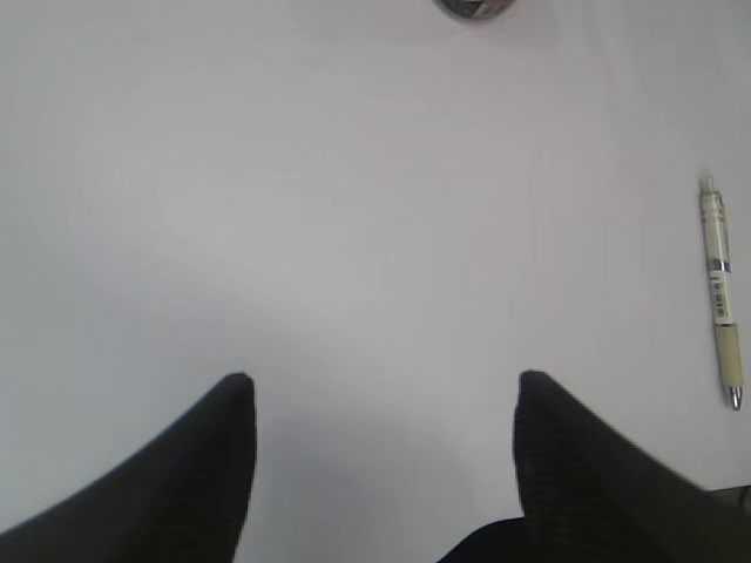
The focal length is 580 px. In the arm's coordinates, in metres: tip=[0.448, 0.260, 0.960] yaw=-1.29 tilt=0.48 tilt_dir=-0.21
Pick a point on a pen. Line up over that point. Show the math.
Pen: pixel (712, 208)
Where the gripper would land: (295, 340)
Offset right in the picture ≈ 0.252 m
Offset up in the picture ≈ 0.080 m
Picture right, in the arm's axes = (cos(yaw), sin(yaw)) = (cos(-1.29), sin(-1.29)) = (0.277, -0.961)
Picture up, in the arm's axes = (-sin(yaw), cos(yaw)) = (0.961, 0.277)
Move = offset right · picture right + offset up · picture up = 0.252 · (0.277, -0.961) + 0.080 · (0.961, 0.277) = (0.147, -0.220) m
Target = tip + move = (0.448, 0.260) + (0.147, -0.220) = (0.595, 0.040) m
Distance to move = √(0.147² + (-0.220)²) = 0.265 m
Lined up before moving (within 0.02 m)? 0.265 ≥ 0.02, so no
